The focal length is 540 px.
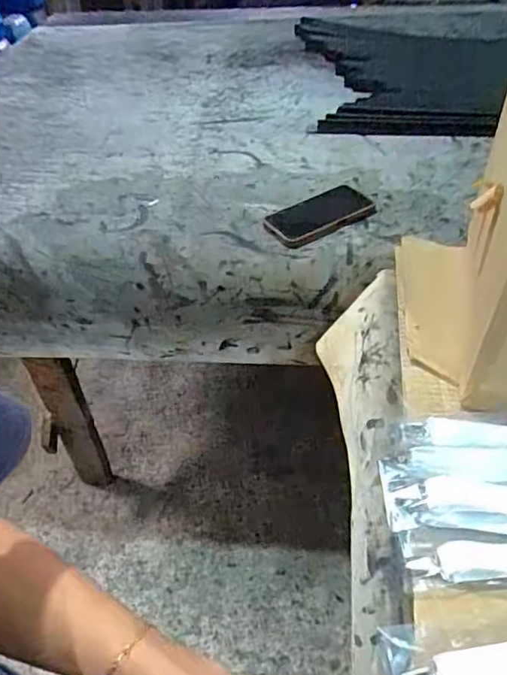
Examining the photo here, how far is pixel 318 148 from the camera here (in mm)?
979

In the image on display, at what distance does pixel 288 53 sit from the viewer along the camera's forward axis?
4.324ft

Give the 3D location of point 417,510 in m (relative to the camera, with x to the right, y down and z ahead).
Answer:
(0.140, 0.149, 0.455)

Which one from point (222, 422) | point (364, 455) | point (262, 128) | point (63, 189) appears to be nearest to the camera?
point (364, 455)

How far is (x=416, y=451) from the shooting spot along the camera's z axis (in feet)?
1.586

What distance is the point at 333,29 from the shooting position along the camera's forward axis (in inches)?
54.43

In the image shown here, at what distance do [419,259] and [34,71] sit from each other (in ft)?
3.625

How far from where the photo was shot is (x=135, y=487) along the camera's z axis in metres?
1.406

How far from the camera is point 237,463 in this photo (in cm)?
141.9

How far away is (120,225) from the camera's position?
32.63 inches

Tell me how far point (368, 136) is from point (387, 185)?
0.174 metres

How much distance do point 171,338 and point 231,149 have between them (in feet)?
1.265

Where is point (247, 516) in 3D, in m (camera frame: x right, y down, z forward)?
(-0.016, 0.441, 1.310)

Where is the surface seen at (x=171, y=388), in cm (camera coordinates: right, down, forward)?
(-24.4, 15.5, 160.6)

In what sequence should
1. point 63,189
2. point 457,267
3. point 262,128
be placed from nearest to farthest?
point 457,267, point 63,189, point 262,128

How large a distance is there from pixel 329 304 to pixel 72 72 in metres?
0.948

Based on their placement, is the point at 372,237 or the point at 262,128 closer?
the point at 372,237

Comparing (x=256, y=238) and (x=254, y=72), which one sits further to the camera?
(x=254, y=72)

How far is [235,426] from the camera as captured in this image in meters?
1.496

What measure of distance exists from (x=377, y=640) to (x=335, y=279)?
46.0cm

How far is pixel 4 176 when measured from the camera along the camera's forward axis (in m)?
0.964

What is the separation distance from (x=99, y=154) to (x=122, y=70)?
1.336 feet

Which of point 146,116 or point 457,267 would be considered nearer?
point 457,267
